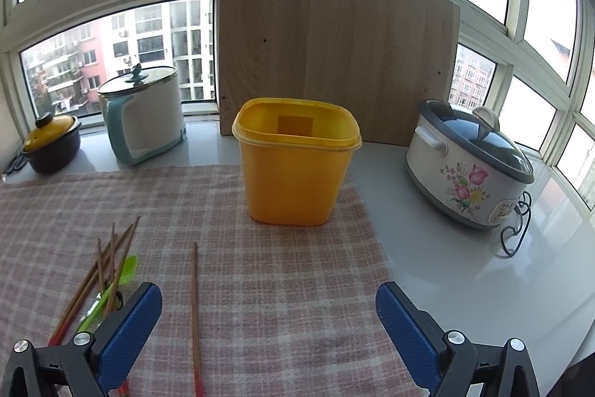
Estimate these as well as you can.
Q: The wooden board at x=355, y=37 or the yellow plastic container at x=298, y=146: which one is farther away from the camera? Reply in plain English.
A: As for the wooden board at x=355, y=37 and the yellow plastic container at x=298, y=146, the farther away is the wooden board.
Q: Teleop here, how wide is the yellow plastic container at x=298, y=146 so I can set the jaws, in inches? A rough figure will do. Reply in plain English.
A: The physical width of the yellow plastic container at x=298, y=146 comes out to 5 inches.
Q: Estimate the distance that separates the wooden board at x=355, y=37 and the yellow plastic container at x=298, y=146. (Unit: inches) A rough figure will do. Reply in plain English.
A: The real-world distance between the wooden board at x=355, y=37 and the yellow plastic container at x=298, y=146 is approximately 14 inches.
